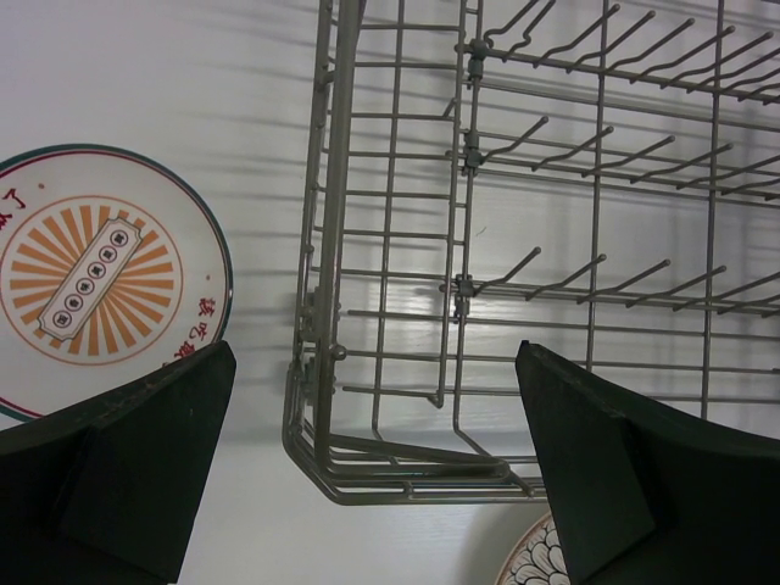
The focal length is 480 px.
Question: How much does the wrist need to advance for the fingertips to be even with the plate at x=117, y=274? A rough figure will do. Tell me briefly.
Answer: About 150 mm.

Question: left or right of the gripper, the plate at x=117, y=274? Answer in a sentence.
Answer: For the plate at x=117, y=274, it's left.

